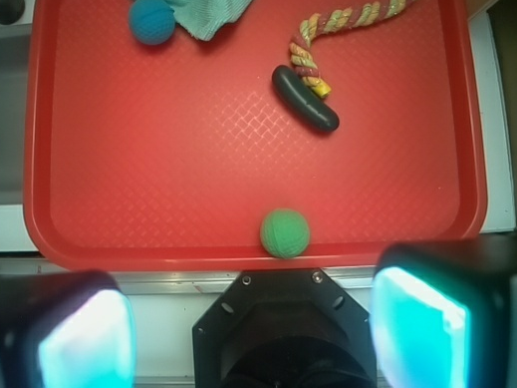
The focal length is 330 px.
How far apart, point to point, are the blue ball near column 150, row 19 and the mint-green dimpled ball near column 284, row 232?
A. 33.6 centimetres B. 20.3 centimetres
B. 20.3 centimetres
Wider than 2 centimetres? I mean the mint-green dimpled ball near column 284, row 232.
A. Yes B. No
A. Yes
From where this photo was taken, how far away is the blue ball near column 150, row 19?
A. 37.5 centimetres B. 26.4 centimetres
B. 26.4 centimetres
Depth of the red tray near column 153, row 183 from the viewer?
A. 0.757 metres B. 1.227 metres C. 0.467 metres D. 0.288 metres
D. 0.288 metres
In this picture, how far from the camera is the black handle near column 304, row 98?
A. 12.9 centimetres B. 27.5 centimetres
B. 27.5 centimetres
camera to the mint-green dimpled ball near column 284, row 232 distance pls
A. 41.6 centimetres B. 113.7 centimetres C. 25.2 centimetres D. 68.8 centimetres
C. 25.2 centimetres
